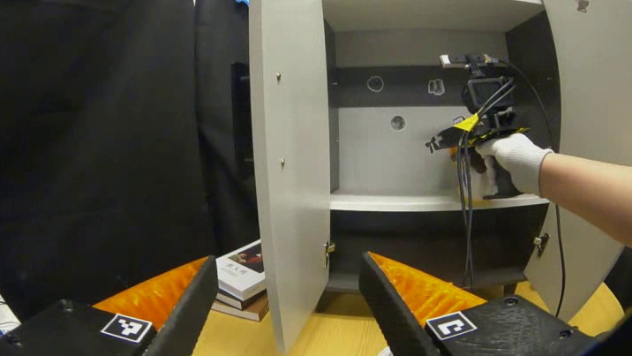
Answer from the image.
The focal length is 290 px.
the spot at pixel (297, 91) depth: 0.30 metres.
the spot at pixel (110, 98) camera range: 0.62 metres.
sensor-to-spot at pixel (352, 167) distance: 0.73 metres.
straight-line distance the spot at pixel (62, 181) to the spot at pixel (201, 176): 0.54 metres.
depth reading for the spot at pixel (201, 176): 1.01 metres.
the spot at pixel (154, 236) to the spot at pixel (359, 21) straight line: 0.94 metres.
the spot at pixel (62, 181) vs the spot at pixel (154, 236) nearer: The spot at pixel (62, 181).
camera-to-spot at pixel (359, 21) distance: 0.53 metres.
